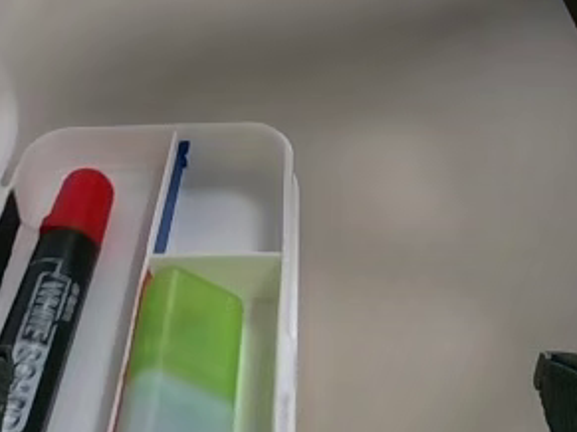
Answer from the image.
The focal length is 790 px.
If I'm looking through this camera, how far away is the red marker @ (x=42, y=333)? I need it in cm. 19.4 centimetres
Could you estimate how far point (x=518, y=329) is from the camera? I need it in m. 0.211 metres
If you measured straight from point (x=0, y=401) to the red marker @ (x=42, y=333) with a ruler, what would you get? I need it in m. 0.102 metres
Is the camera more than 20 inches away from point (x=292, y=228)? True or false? false
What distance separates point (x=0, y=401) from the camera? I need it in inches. 3.8 inches
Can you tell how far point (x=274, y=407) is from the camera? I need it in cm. 18.6 centimetres
